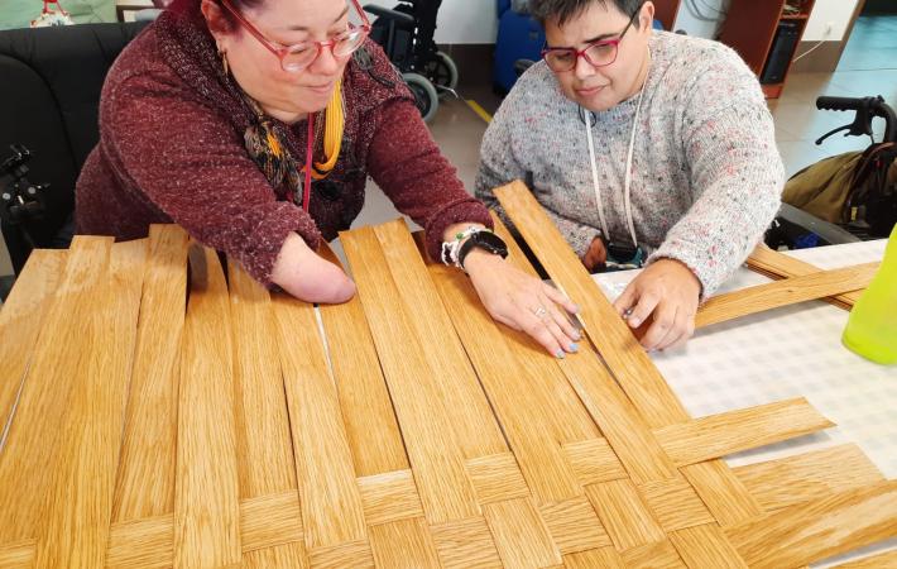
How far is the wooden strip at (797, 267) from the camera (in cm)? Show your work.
Endpoints: (751, 254), (855, 298)
True size ≈ 21.2 cm
Size in the image = √((855 - 751)² + (298 - 254)²) = 113 px
Focal length ≈ 590 px
Distance = focal length · true size / size in the image = 590 · 21.2 / 113 = 110.7 cm
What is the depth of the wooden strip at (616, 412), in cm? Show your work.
Endpoints: (576, 352), (661, 480)
True size ≈ 20.2 cm
Size in the image = √((661 - 576)² + (480 - 352)²) = 154 px
Distance = focal length · true size / size in the image = 590 · 20.2 / 154 = 77.4 cm
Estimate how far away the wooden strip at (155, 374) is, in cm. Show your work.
Endpoints: (163, 226), (142, 519)
True size ≈ 38.6 cm
Size in the image = √((163 - 142)² + (519 - 226)²) = 294 px
Distance = focal length · true size / size in the image = 590 · 38.6 / 294 = 77.5 cm
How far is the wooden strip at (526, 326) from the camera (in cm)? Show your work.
Endpoints: (473, 258), (586, 432)
True size ≈ 30.5 cm
Size in the image = √((586 - 473)² + (432 - 258)²) = 207 px
Distance = focal length · true size / size in the image = 590 · 30.5 / 207 = 86.9 cm
